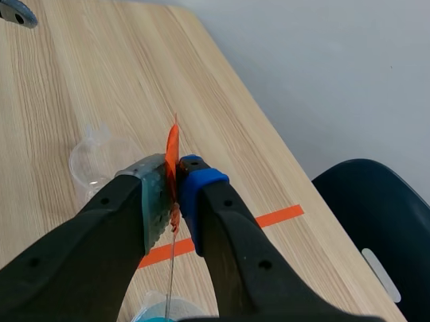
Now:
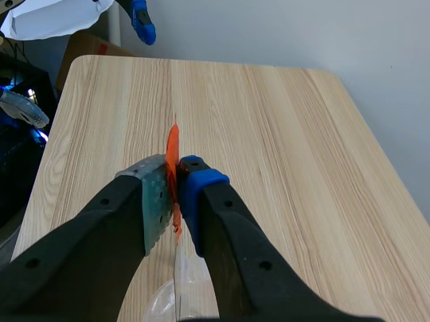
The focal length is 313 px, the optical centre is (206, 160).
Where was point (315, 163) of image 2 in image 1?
[182, 75]
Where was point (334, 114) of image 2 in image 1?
[193, 40]
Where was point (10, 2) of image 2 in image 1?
out of view
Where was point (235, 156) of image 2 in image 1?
[117, 72]
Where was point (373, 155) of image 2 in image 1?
[224, 69]
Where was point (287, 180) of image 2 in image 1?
[162, 88]
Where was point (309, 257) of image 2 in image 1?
[184, 136]
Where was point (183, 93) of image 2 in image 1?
[60, 23]
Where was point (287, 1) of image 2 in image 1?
out of view
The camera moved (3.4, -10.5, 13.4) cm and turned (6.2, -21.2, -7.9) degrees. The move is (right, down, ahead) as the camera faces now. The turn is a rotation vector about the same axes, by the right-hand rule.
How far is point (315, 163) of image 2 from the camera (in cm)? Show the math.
Match in image 1: (182, 75)
Lens distortion: small
Corrected for the turn = (182, 75) rotated by (-6.2, 21.2, 7.9) degrees = (310, 113)
Parallax in y = 113 - 163 = -50 px
Pixels from centre = 113 - 160 = -47 px
Depth = (focal length * move down - pixels from centre * move ahead) / parallax = (313 * (-10.5) - (-47) * 13.4) / (-50) = (-3286.5 - (-629.8)) / (-50) = -2656.7 / (-50) = 53.1 cm
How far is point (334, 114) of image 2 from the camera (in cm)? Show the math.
Match in image 1: (193, 40)
Lens distortion: small
Corrected for the turn = (193, 40) rotated by (-6.2, 21.2, 7.9) degrees = (326, 79)
Parallax in y = 79 - 114 = -35 px
Pixels from centre = 79 - 160 = -81 px
Depth = (focal length * move down - pixels from centre * move ahead) / parallax = (313 * (-10.5) - (-81) * 13.4) / (-35) = (-3286.5 - (-1085.4)) / (-35) = -2201.1 / (-35) = 62.9 cm
